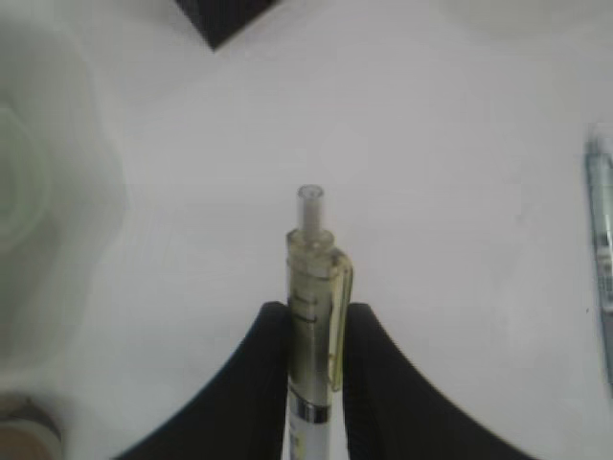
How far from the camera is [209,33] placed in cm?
24.6

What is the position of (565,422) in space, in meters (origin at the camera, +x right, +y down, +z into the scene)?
(0.139, 0.112, 0.255)

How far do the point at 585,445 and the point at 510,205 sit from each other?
135 mm

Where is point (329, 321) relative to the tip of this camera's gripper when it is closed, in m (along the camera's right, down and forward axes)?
(0.003, -0.007, -0.012)

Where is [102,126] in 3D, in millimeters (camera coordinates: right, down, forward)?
(-109, -47, 253)

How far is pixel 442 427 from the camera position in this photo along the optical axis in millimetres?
68

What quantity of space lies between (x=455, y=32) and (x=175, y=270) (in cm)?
20.6

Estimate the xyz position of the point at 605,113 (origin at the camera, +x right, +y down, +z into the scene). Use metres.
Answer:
(0.173, -0.059, 0.276)

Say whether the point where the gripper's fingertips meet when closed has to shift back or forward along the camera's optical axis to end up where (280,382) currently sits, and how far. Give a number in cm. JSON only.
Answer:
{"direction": "back", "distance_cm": 2.6}

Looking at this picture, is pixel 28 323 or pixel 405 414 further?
pixel 28 323

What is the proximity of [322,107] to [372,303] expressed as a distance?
0.111 metres

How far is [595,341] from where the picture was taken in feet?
0.859

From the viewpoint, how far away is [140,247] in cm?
24.8

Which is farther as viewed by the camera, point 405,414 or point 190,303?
point 190,303

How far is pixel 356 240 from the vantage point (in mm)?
258

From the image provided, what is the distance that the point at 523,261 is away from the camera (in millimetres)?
264

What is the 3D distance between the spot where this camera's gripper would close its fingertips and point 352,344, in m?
0.025

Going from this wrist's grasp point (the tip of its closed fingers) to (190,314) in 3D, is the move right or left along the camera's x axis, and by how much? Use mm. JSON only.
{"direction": "left", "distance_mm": 63}

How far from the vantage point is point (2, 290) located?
24.1cm

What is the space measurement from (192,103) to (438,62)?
141mm

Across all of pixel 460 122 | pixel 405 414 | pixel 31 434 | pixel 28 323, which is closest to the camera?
pixel 405 414

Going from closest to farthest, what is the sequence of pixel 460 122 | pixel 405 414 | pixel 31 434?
pixel 405 414, pixel 31 434, pixel 460 122

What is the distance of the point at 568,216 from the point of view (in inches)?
10.55

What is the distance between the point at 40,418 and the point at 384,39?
0.883 feet

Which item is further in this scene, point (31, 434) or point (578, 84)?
point (578, 84)

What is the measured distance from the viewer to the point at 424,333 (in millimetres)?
255

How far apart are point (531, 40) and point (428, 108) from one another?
0.074 m
